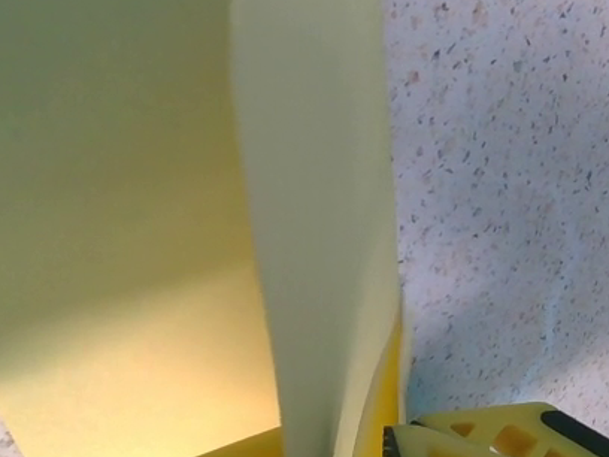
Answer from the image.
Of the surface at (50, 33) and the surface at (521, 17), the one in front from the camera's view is the surface at (50, 33).
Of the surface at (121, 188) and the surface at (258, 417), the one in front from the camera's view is the surface at (121, 188).
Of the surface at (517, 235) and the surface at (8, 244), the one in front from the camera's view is the surface at (8, 244).
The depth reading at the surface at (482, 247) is 0.180 m.
